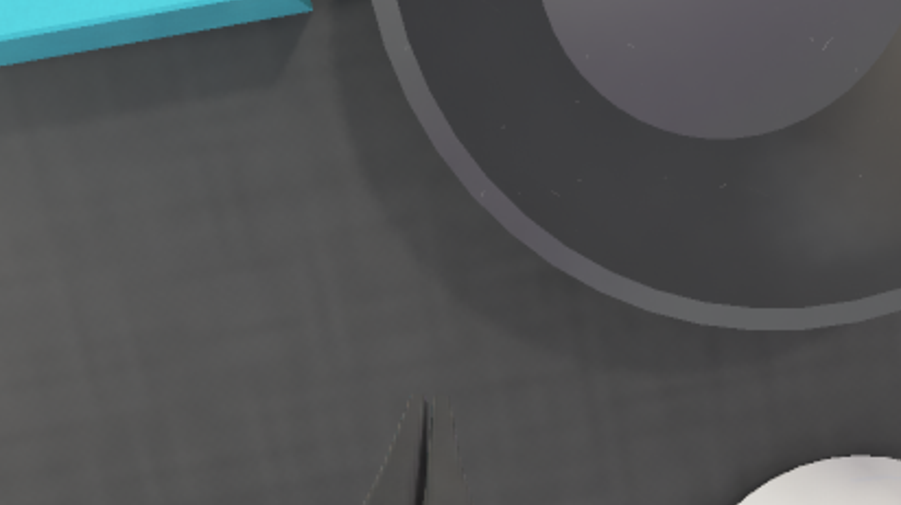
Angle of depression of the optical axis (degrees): 80 degrees
